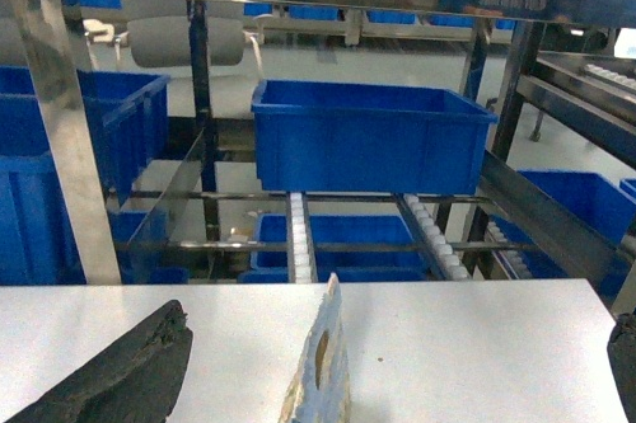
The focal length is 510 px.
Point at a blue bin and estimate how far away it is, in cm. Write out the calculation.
Pixel: (328, 136)
Endpoints: (255, 135), (484, 139)
Size in pixels = sqrt((484 - 255)**2 + (139 - 135)**2) = 229 px
Actual size ~ 45.2 cm
Distance = focal length * actual size / size in pixels = 510 * 45.2 / 229 = 100.7 cm
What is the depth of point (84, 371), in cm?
7.8
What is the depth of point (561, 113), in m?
1.03
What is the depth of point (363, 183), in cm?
102.9
